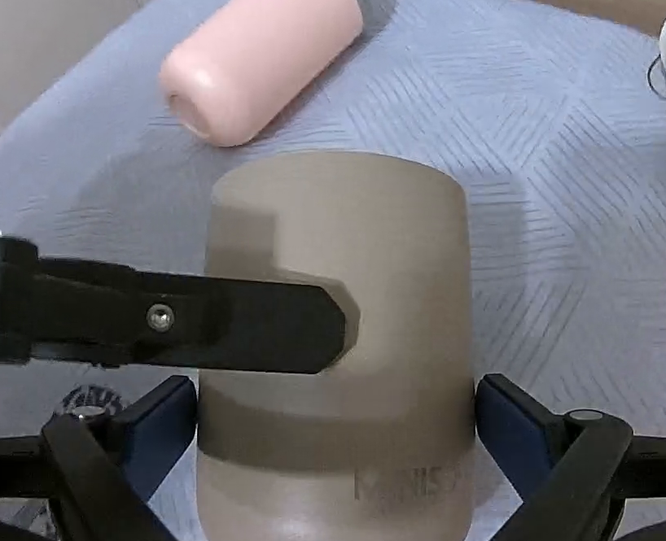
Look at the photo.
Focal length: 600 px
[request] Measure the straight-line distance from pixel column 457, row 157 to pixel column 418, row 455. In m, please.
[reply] 0.177 m
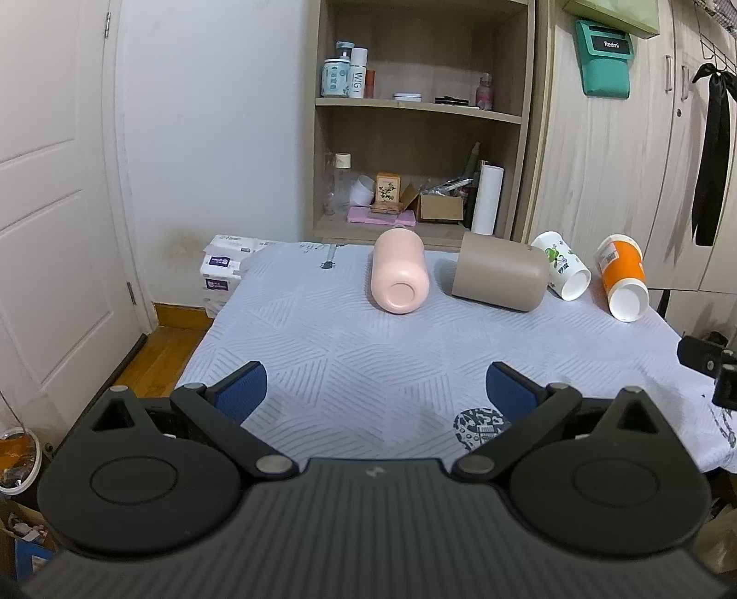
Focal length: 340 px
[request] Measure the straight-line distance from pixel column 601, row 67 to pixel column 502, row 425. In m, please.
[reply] 0.734 m
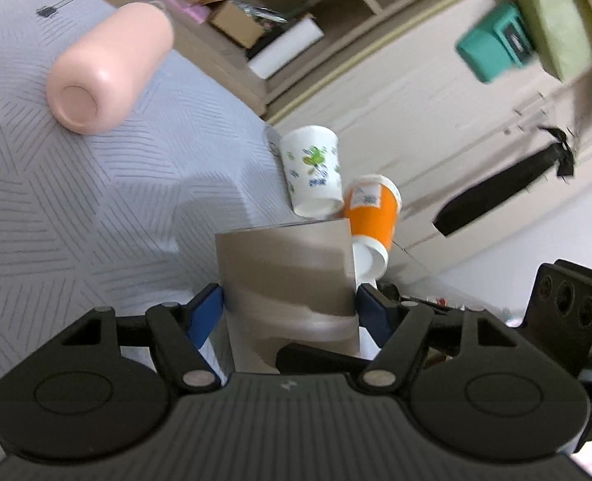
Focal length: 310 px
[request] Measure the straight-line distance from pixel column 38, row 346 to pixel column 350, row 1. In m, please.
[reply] 0.803 m
